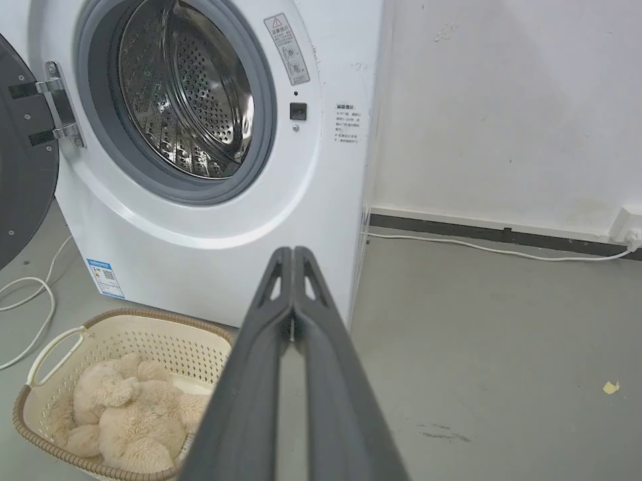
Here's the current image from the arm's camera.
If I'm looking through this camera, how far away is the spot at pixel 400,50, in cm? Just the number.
80.7
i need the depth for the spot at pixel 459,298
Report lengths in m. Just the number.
0.833
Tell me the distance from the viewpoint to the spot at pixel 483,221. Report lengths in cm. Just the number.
99.8
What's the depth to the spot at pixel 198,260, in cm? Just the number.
59.2
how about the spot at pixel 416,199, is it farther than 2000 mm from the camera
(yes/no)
no
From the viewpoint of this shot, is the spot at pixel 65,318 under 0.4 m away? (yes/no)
no
